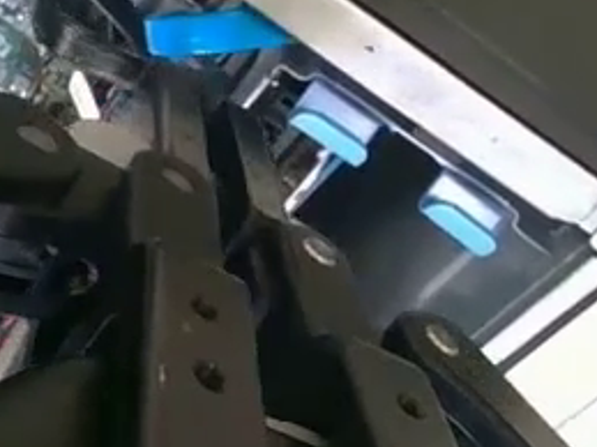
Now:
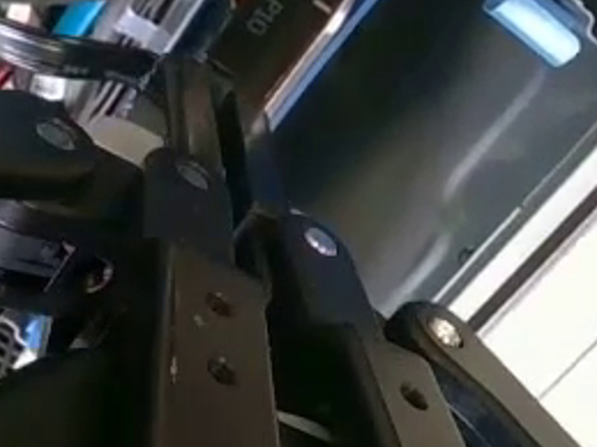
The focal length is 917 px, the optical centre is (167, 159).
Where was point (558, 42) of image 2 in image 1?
[477, 240]
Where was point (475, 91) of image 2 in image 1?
hidden
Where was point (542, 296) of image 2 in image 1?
[569, 336]
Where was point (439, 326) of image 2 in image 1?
on the gripper
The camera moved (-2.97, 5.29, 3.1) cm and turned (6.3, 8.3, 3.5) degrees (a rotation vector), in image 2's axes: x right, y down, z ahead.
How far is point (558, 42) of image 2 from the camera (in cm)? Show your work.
Match in image 1: (477, 240)
Lens distortion: small
With the camera's turn undone = (477, 240) rotated by (-6.3, -8.3, -3.5) degrees = (345, 323)
Parallax in y = 323 - 42 = 281 px
Pixels from centre = 323 - 159 = 164 px
Depth = (focal length × move down - pixels from centre × move ahead) / parallax = (917 × 5.29 - 164 × 3.1) / 281 = (4850.93 - 508.4) / 281 = 4342.53 / 281 = 15.5 cm
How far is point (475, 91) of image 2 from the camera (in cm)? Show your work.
Match in image 1: hidden, so can't triangulate
Depth ≈ 21.0 cm
